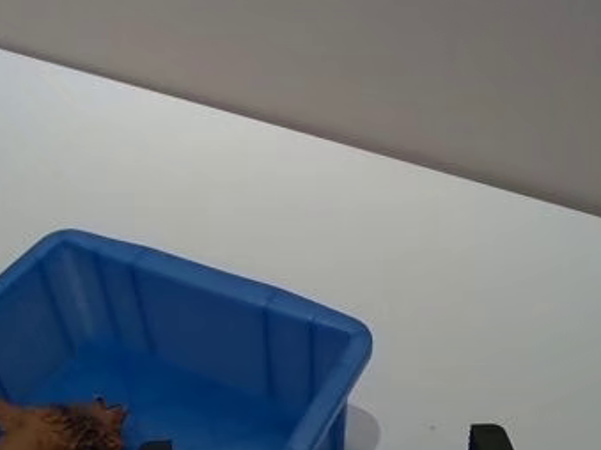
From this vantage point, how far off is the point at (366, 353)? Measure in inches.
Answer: 11.5
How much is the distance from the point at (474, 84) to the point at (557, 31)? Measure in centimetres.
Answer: 6.5
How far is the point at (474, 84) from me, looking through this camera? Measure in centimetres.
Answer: 48.1
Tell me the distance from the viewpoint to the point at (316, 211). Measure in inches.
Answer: 19.0
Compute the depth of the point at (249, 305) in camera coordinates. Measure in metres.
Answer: 0.318
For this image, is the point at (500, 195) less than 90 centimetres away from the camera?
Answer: Yes
